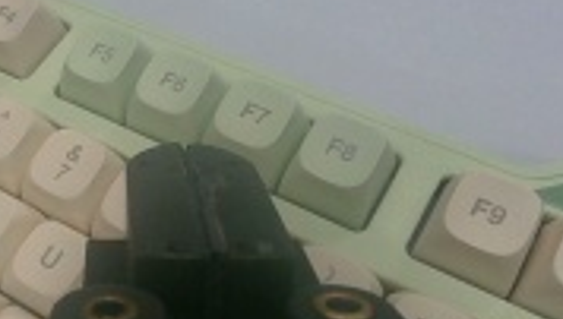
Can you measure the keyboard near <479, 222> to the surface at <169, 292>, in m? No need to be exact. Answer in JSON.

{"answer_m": 0.07}

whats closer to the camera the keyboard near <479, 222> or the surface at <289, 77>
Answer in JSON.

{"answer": "keyboard near <479, 222>"}

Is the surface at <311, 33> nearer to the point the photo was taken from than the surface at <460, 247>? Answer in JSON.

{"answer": false}

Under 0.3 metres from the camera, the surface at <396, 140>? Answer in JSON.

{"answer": true}

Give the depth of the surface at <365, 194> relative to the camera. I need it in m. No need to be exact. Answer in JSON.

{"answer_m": 0.14}

